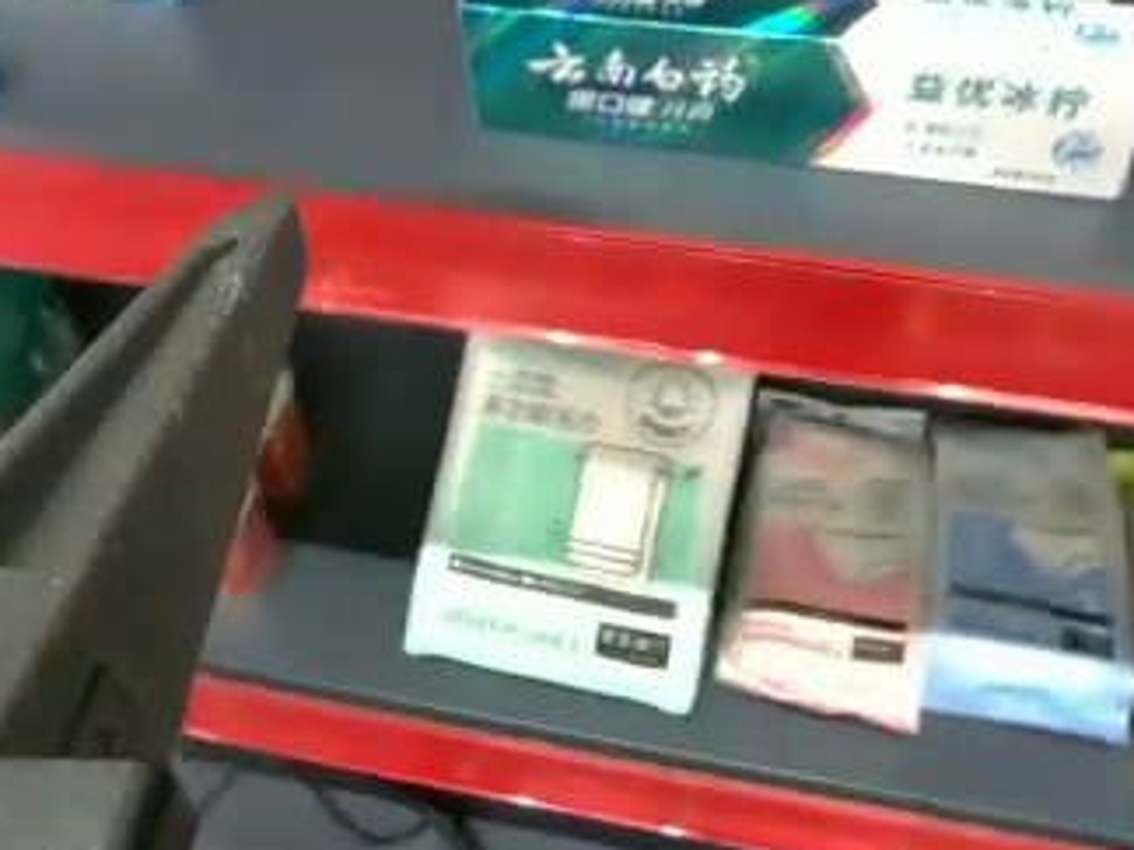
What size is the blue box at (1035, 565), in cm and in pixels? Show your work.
Physical span ≈ 18.0 cm
Edge pixels: (1028, 725), (1042, 435)
Span in the image = sqrt((1042 - 1028)^2 + (725 - 435)^2) = 290 px
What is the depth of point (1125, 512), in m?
0.723
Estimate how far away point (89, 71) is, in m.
0.417
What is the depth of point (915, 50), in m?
0.335
